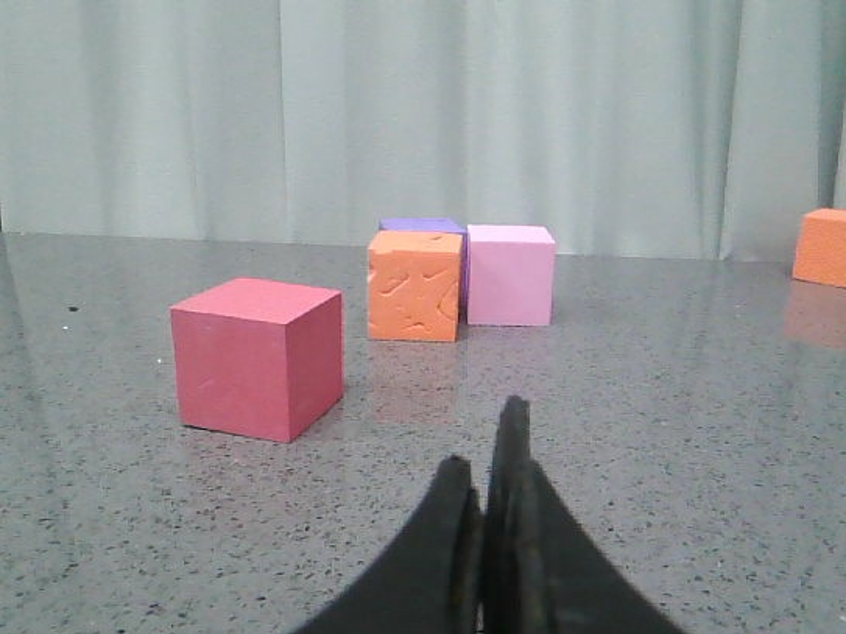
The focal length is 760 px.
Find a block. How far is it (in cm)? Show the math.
Position in the image: (259, 343)
Edges: (175, 359), (341, 359)
Span in pixels = 341 - 175 = 166 px
Physical span ≈ 8.1 cm
Distance = focal length · physical span / span in pixels = 760 · 8.1 / 166 = 37.1 cm
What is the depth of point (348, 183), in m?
0.767
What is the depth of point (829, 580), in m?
0.282
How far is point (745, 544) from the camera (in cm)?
30.2
